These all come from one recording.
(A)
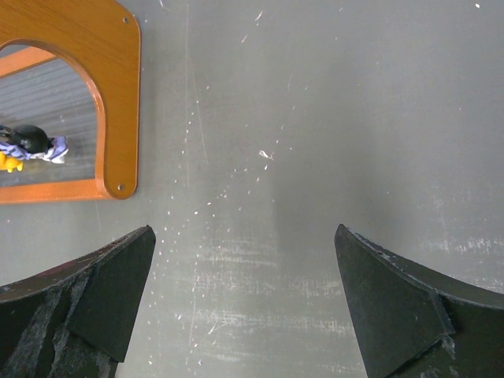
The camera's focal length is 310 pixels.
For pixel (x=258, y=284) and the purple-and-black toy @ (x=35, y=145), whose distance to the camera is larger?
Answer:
The purple-and-black toy @ (x=35, y=145).
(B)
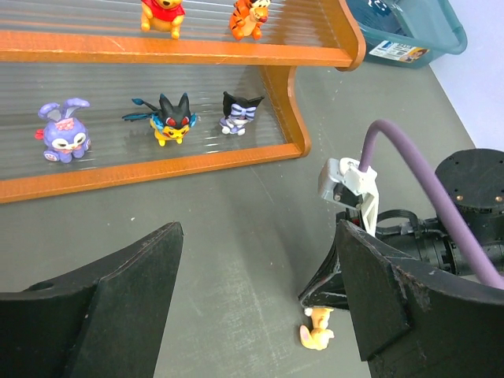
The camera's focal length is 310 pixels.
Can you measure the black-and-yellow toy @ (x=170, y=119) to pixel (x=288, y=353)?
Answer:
0.287 m.
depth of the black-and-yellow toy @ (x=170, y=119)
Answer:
0.314 m.
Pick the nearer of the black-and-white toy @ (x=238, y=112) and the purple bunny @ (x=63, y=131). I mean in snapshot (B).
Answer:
The purple bunny.
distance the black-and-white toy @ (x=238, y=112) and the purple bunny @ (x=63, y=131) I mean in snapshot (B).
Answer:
0.180 m.
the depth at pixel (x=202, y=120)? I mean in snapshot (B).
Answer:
0.410 m.
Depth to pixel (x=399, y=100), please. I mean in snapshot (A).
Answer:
0.211 m.
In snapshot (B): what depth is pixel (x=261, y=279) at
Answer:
0.364 m.
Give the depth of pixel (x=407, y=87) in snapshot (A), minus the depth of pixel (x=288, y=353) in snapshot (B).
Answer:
-0.135 m.
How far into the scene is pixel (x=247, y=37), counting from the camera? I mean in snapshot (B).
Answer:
0.279 m.
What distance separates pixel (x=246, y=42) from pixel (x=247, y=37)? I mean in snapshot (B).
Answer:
0.005 m.
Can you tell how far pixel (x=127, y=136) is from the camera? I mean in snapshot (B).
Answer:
0.359 m.
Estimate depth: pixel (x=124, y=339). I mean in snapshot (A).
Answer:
0.116 m.
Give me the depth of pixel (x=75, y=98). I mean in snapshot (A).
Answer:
0.357 m.
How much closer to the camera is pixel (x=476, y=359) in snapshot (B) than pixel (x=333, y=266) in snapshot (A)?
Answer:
0.165 m.
